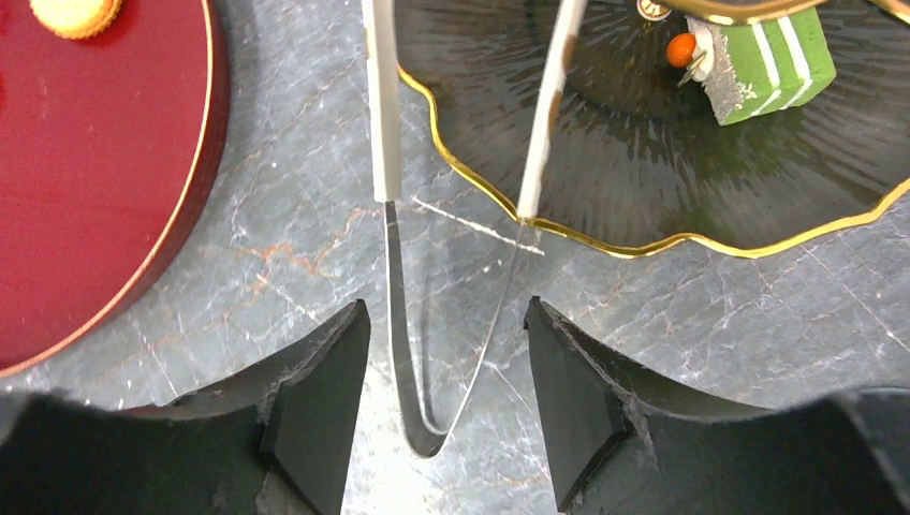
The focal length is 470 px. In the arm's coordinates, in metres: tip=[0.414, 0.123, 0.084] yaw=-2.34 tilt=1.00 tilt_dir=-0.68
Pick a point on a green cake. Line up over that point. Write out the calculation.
Green cake: at (766, 64)
Where the gripper would land: (469, 310)
Gap right in the image ~ 0.118 m
Gap up in the image ~ 0.094 m
Image right, in the arm's axes = (cos(yaw), sin(yaw)) = (cos(-2.34), sin(-2.34)) = (-0.696, -0.718)
Image up, in the arm's axes = (-sin(yaw), cos(yaw)) = (0.718, -0.696)
Move = gap right * image right + gap up * image up = 0.118 * (-0.696, -0.718) + 0.094 * (0.718, -0.696) = (-0.015, -0.150) m
Target = tip + move = (0.414, 0.123) + (-0.015, -0.150) = (0.399, -0.027) m
Distance to move = sqrt((-0.015)**2 + (-0.150)**2) = 0.151 m
Lined up before the move (within 0.02 m)? 0.151 >= 0.02, so no
